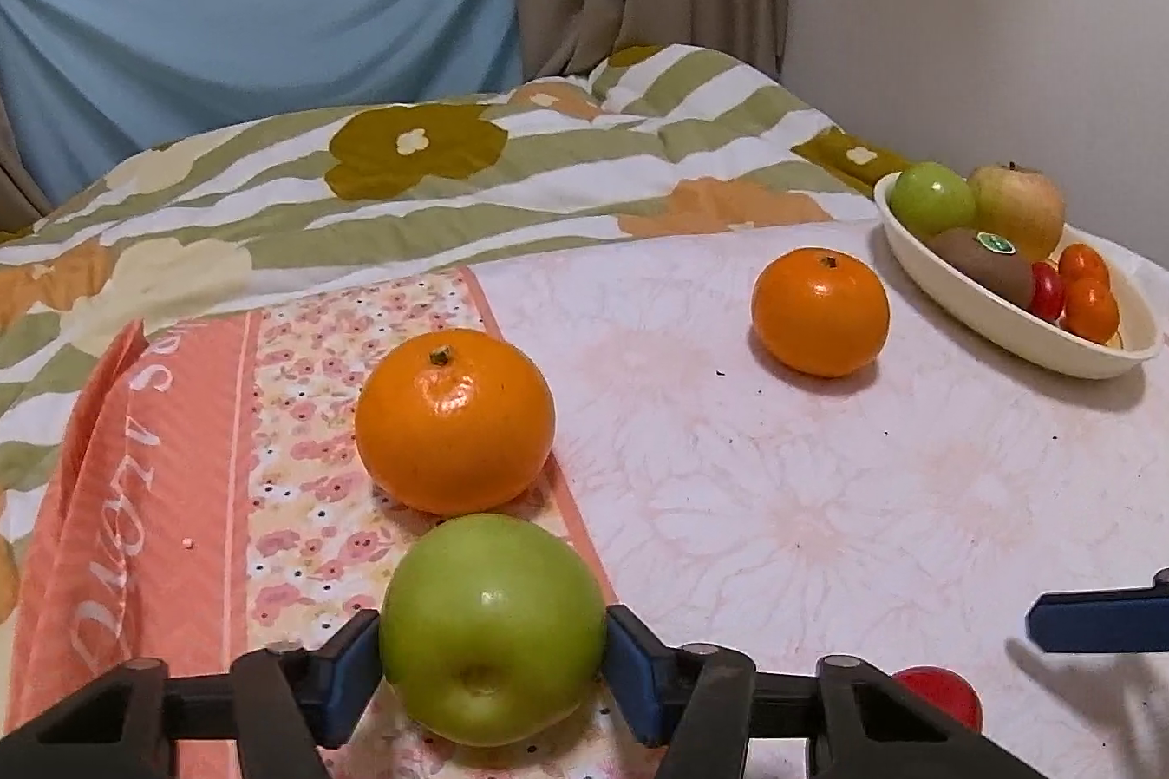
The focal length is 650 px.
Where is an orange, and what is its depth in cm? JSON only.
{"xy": [457, 422], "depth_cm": 18.1}
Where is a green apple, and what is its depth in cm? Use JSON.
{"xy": [496, 627], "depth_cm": 12.9}
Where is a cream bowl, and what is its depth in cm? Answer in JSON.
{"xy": [1025, 326], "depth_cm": 21.3}
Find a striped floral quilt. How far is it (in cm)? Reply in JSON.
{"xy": [418, 161], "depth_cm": 80.8}
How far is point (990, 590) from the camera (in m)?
0.167
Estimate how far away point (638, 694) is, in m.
0.119
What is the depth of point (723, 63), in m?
0.952
